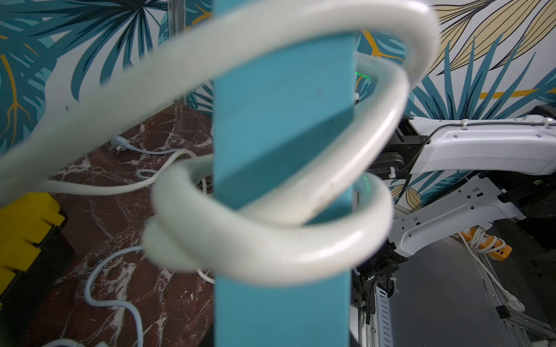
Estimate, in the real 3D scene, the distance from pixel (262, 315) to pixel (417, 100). Approximately 66.7 cm.
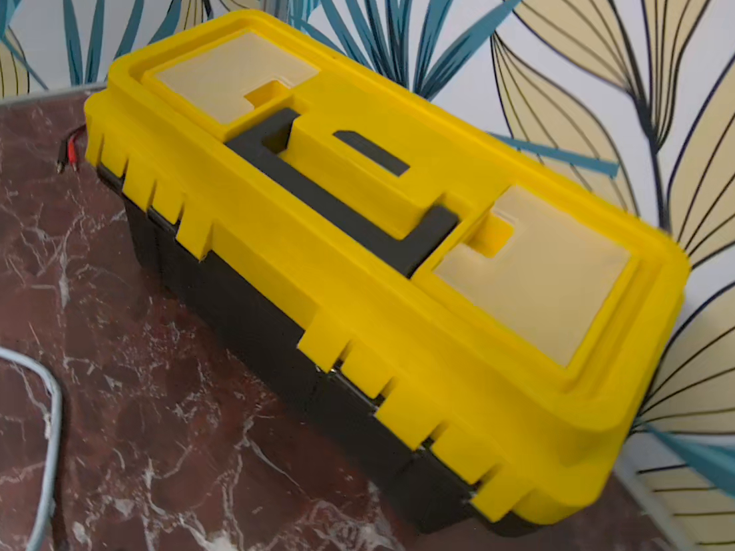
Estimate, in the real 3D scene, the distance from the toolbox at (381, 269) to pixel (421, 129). Approximately 12.3 cm.
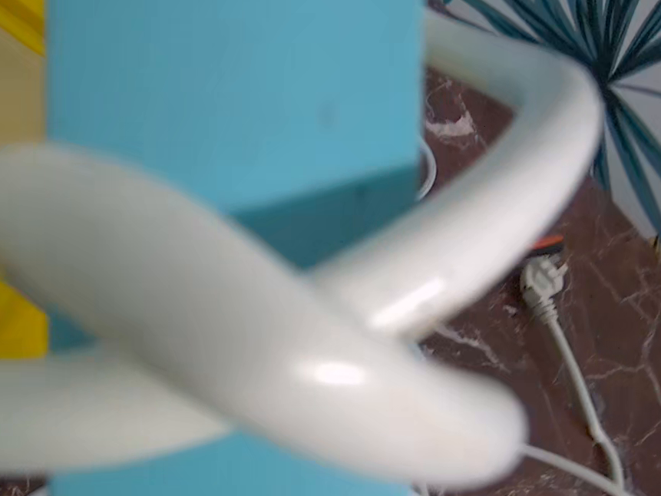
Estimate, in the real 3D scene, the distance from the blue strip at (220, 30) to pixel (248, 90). Approximately 0.6 cm.
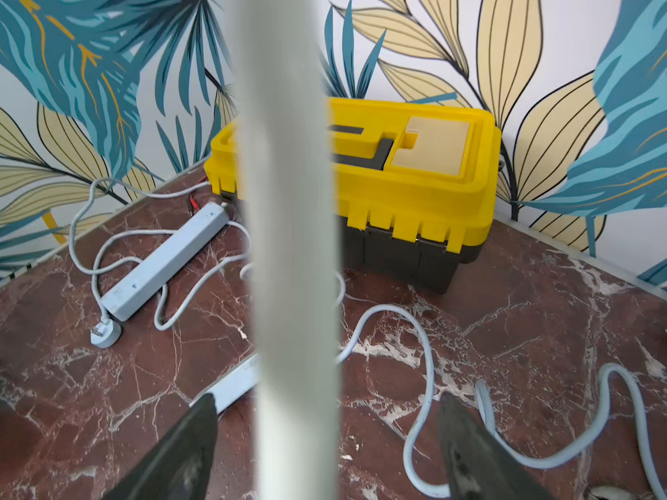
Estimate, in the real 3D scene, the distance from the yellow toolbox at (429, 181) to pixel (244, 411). Approximately 32.2 cm.
